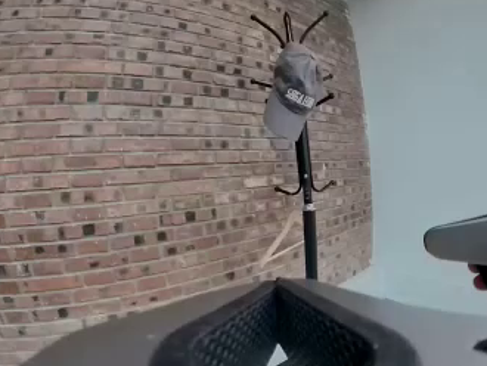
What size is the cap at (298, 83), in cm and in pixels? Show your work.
Physical size ≈ 25.4 cm
Endpoints: (285, 137), (307, 49)
Size in the image = √((307 − 285)² + (137 − 49)²) = 91 px
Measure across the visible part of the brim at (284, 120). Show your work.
Physical size ≈ 11.9 cm
Endpoints: (266, 109), (301, 131)
Size in the image = √((301 − 266)² + (131 − 109)²) = 41 px
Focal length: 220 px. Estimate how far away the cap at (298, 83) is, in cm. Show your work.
Depth = focal length × physical size / size in the image = 220 × 25.4 / 91 = 61.4 cm
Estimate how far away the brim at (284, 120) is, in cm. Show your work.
Depth = focal length × physical size / size in the image = 220 × 11.9 / 41 = 63.9 cm
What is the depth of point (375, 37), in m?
1.522
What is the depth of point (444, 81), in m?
1.181
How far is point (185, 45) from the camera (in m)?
0.877
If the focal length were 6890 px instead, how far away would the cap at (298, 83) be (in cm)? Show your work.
Depth = focal length × physical size / size in the image = 6890 × 25.4 / 91 = 1923.1 cm
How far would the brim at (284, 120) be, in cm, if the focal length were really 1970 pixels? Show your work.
Depth = focal length × physical size / size in the image = 1970 × 11.9 / 41 = 571.8 cm
